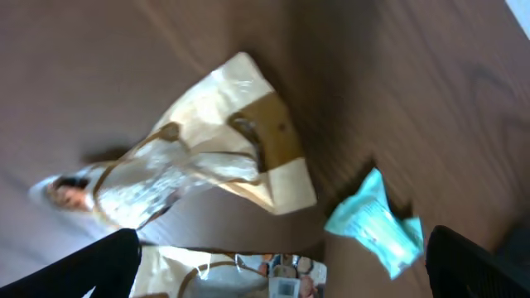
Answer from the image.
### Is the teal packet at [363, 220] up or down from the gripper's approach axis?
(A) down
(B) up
(A)

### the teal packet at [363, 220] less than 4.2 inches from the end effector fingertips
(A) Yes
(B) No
(B)

